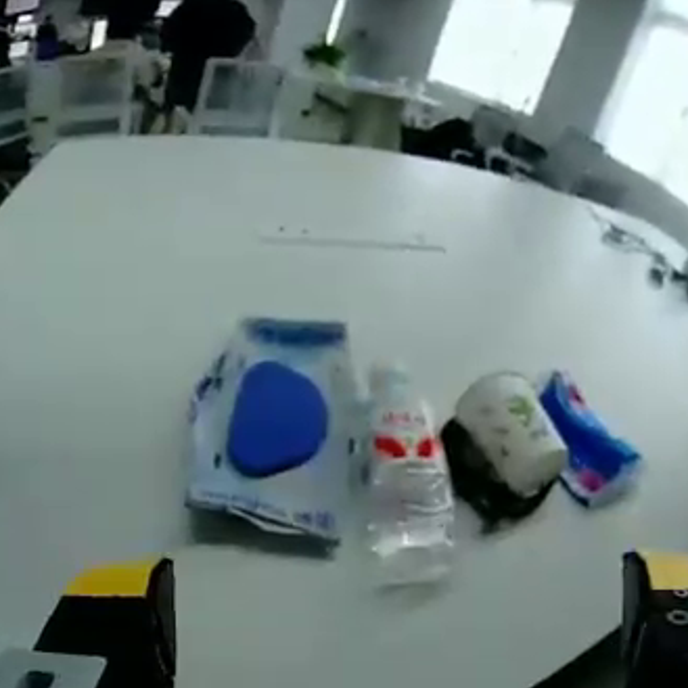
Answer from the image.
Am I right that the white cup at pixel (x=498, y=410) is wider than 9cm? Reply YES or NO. NO
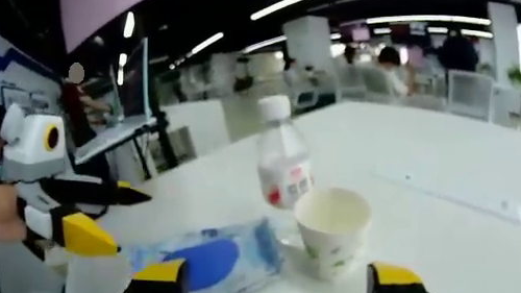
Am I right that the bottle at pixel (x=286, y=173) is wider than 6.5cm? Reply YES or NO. NO
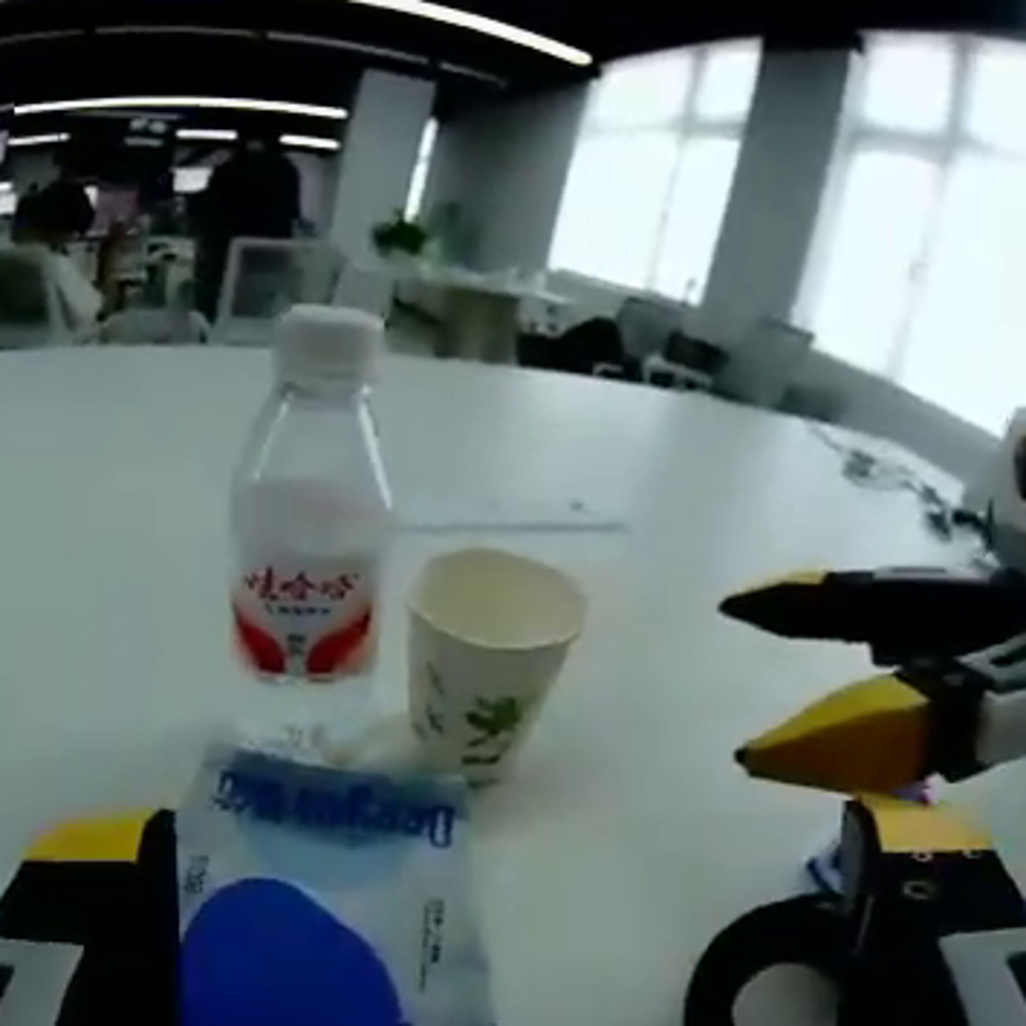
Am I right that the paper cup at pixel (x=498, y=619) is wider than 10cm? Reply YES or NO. NO
